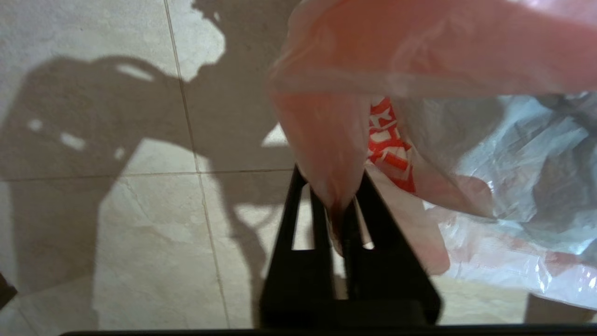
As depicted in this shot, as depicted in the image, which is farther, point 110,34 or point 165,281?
point 165,281

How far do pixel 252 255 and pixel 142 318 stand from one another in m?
0.224

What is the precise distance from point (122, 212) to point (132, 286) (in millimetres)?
135

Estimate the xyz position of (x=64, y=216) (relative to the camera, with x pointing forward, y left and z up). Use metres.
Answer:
(0.385, 0.302, -0.059)

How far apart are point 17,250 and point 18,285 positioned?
0.232 feet

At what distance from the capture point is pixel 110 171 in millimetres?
358

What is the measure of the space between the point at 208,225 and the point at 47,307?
30.3 centimetres

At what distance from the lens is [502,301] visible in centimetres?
49.7

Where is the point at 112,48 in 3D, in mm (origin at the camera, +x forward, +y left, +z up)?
(297, 184, 121)

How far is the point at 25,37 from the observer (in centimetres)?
28.9

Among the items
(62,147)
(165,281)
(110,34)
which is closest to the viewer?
(110,34)

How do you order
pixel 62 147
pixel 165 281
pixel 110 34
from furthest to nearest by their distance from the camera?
pixel 165 281 > pixel 62 147 > pixel 110 34

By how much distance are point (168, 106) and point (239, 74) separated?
0.086 m

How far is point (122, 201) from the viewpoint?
14.88 inches

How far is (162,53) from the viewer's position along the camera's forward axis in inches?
11.85

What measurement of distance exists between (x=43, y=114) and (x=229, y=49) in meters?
0.216

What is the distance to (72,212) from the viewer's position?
0.383 m

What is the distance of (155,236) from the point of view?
15.97 inches

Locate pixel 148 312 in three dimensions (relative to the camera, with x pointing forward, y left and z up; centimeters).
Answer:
(47.4, 23.7, -22.4)

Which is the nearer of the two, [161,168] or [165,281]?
[161,168]

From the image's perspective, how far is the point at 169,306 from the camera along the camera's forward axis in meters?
0.469

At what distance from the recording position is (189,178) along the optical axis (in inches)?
14.45

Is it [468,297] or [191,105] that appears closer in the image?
[191,105]
